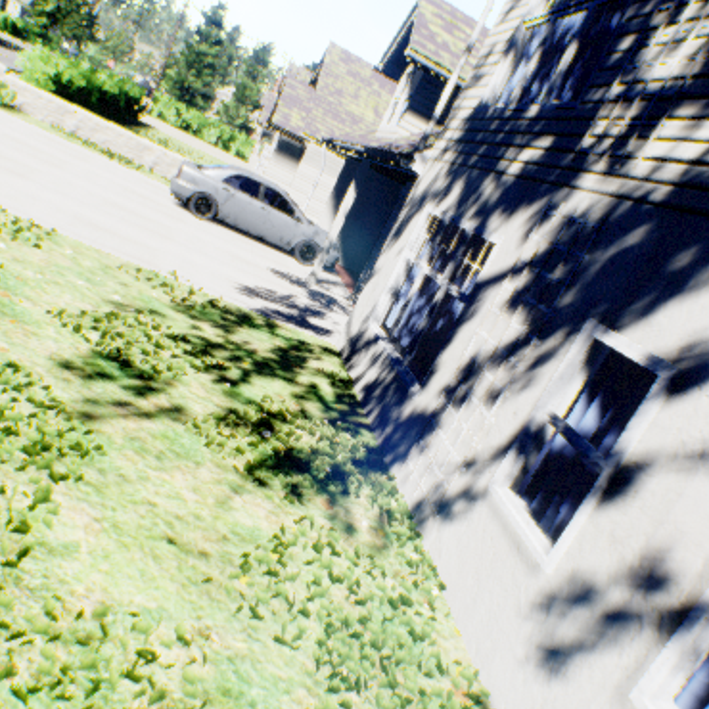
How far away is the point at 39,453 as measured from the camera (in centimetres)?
440

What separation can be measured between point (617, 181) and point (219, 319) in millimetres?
5977

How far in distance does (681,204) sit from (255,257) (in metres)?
11.6

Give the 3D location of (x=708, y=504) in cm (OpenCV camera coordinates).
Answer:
(189, 80, 328)

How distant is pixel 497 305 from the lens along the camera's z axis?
6156 mm

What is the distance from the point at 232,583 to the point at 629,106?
5.05m

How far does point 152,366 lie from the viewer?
652 centimetres

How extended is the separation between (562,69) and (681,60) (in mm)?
2227

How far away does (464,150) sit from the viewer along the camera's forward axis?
8.62 m

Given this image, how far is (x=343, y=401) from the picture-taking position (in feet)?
27.6

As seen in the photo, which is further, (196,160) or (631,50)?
(196,160)

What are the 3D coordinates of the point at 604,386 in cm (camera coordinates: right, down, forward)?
(192, 24, 469)

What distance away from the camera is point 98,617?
3394mm

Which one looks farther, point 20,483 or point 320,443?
point 320,443

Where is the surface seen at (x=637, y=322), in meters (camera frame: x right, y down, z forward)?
(1.97, -0.22, 4.27)

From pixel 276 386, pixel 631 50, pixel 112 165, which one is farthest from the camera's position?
pixel 112 165

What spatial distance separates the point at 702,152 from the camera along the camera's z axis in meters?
4.30

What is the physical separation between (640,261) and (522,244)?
1.79 m

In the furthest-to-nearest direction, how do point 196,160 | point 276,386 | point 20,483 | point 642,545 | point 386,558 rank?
point 196,160 > point 276,386 > point 386,558 > point 20,483 > point 642,545

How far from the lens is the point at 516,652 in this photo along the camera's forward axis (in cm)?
417

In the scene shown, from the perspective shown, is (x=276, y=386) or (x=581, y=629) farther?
(x=276, y=386)

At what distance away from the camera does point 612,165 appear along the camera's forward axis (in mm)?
5232

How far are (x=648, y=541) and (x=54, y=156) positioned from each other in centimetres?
1558
